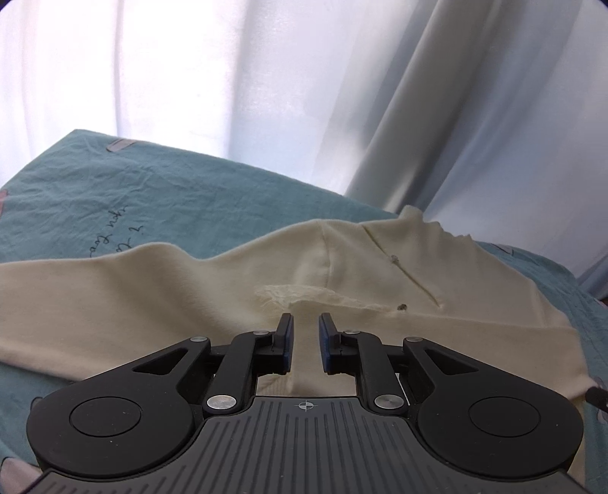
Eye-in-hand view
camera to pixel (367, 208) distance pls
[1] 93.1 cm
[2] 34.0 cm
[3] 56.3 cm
2
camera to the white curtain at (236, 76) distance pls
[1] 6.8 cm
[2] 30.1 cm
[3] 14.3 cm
2
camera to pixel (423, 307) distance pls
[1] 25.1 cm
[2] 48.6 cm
1
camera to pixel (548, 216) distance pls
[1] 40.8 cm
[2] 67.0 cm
1
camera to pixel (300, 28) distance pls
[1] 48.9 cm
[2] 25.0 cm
2
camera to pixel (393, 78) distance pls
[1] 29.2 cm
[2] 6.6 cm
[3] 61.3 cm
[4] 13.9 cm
1
